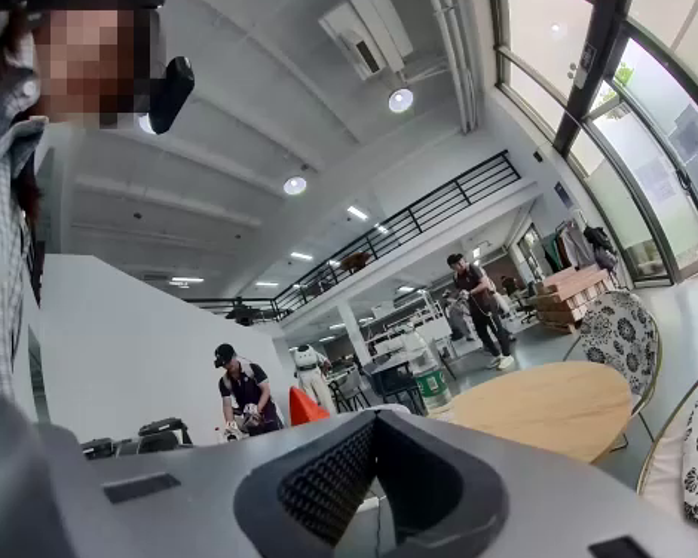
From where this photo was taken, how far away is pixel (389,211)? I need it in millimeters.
~5154 mm

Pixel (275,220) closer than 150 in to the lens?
nope

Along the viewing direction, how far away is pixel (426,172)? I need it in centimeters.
~467.6 cm

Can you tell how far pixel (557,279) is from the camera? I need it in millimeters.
~2380 mm

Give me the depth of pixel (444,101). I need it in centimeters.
~409.1 cm

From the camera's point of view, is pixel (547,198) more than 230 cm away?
yep

